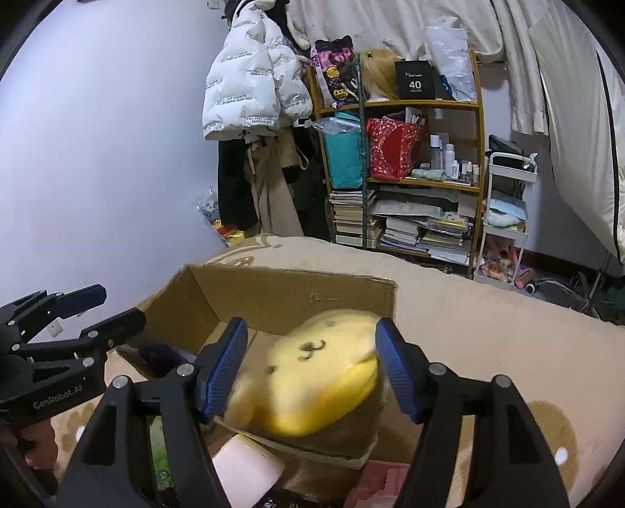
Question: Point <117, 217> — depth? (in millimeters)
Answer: 857 mm

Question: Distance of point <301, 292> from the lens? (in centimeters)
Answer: 23.6 cm

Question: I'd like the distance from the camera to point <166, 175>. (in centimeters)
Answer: 100.2 cm

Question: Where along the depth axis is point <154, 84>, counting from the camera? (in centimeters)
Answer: 77.3 cm

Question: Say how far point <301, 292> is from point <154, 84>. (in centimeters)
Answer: 131.6 cm

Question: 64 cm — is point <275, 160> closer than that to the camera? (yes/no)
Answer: no

